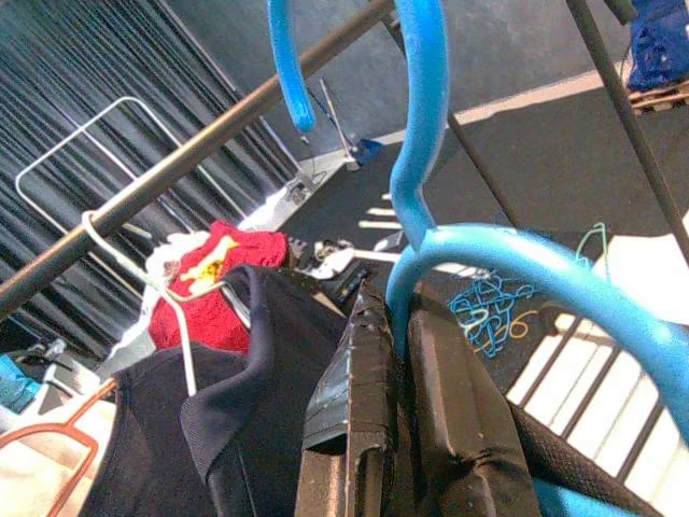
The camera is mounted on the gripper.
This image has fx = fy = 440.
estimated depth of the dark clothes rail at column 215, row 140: 36.1 cm.
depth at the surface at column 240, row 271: 43.5 cm.
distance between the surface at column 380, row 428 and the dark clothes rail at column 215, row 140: 34.4 cm.
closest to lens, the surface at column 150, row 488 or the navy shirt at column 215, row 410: The navy shirt at column 215, row 410.
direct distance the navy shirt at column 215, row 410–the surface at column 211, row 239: 131.4 cm.
